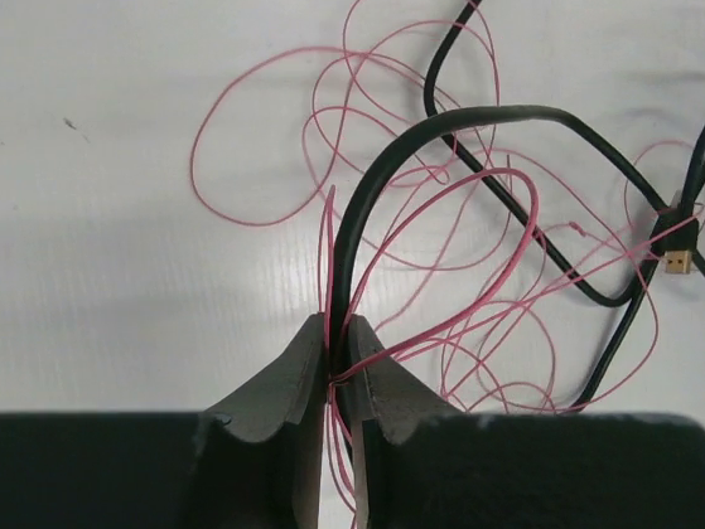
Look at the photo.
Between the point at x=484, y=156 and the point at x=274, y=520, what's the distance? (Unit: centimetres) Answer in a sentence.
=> In the real scene, the point at x=484, y=156 and the point at x=274, y=520 are separated by 29.2 cm, point to point.
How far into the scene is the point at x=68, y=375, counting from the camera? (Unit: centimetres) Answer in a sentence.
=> In this image, the depth of the point at x=68, y=375 is roughly 24.8 cm.
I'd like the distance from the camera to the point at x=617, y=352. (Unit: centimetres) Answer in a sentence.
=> Seen from the camera, the point at x=617, y=352 lies at a depth of 34.7 cm.
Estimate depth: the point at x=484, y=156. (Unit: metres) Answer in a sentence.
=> In camera coordinates, the point at x=484, y=156 has a depth of 0.321 m.
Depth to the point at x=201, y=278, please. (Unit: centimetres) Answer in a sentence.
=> The distance from the camera to the point at x=201, y=278 is 26.8 cm.
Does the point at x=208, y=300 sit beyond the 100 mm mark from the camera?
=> Yes.
